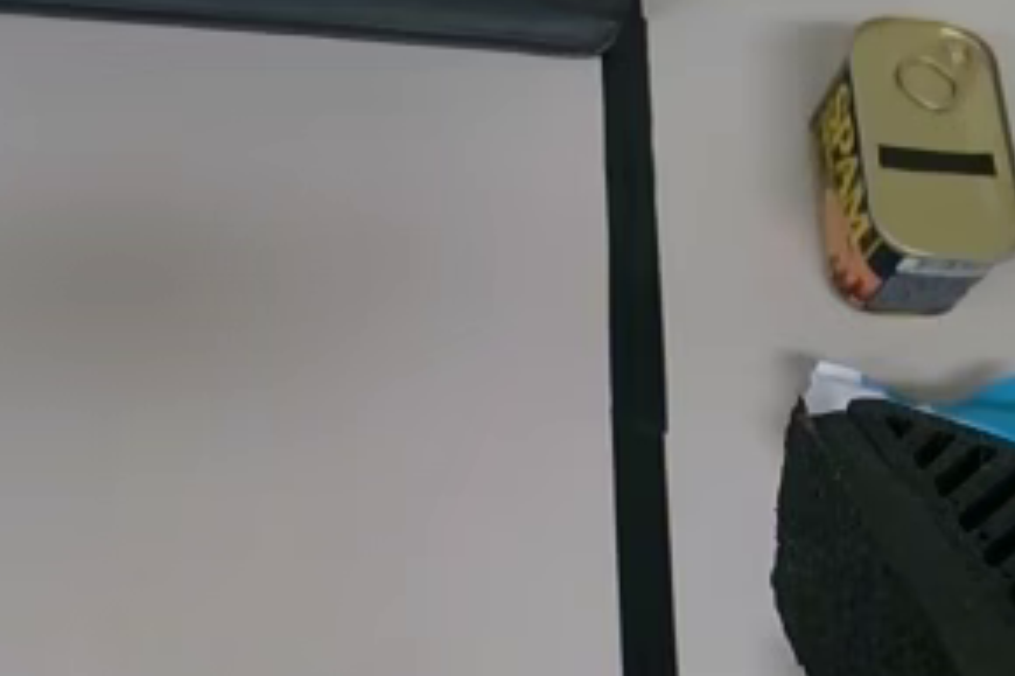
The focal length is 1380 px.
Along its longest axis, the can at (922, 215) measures 11 cm.
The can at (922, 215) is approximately 6 cm in width.
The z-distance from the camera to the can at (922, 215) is 46 cm.
